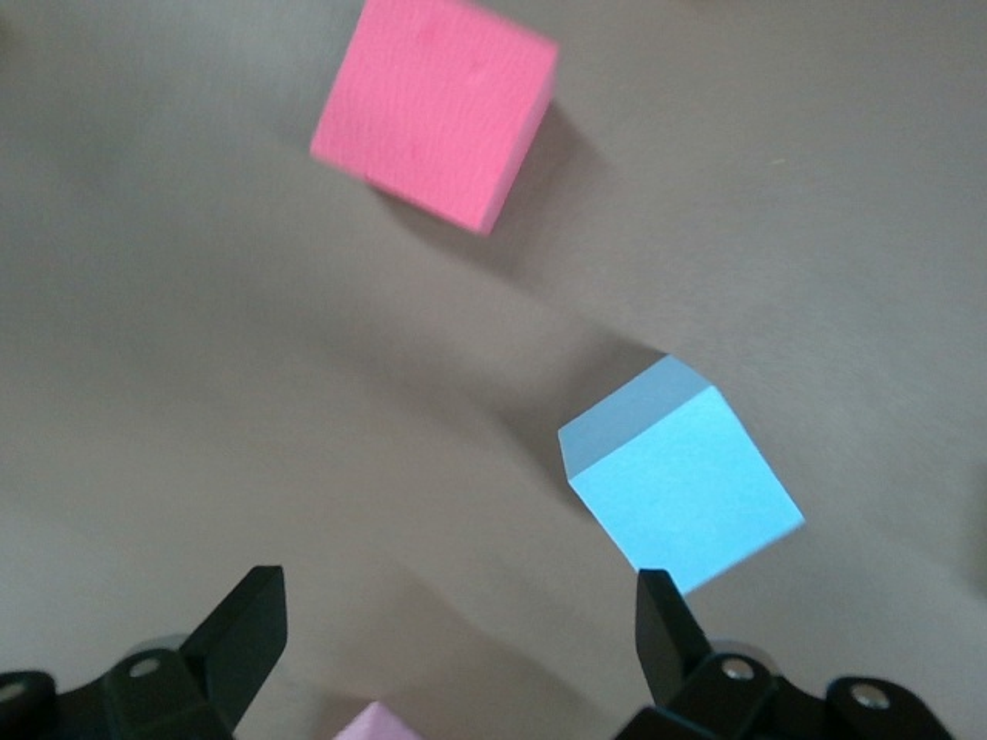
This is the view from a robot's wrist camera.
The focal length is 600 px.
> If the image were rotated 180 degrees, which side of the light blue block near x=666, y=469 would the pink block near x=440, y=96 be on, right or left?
right
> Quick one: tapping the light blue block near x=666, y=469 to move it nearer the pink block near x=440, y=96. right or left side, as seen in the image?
right
